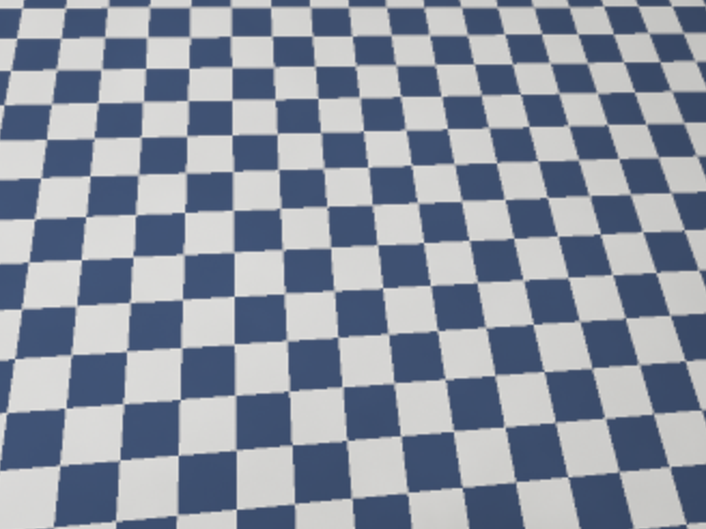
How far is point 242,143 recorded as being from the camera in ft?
0.963

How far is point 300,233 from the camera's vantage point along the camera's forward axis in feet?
0.911

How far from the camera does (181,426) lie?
245 millimetres

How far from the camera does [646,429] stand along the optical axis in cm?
25.5

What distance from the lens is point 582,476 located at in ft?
0.808

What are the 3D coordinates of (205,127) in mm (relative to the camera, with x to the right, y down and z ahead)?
(-56, -52, 295)

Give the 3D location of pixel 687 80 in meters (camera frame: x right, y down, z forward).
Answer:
(0.145, -0.080, 0.325)

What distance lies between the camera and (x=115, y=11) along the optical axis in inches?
12.54

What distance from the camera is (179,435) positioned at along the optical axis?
0.244 m

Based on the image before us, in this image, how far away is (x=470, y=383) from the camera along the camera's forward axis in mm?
257

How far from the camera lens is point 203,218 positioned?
0.911 feet
